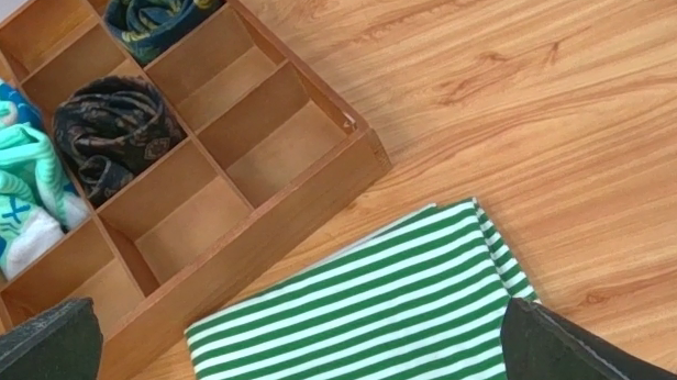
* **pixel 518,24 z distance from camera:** 20 inches
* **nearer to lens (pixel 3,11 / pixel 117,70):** pixel 117,70
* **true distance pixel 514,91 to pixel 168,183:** 9 inches
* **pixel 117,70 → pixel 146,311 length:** 9 inches
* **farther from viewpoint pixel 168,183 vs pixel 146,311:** pixel 168,183
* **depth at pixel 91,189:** 19 inches
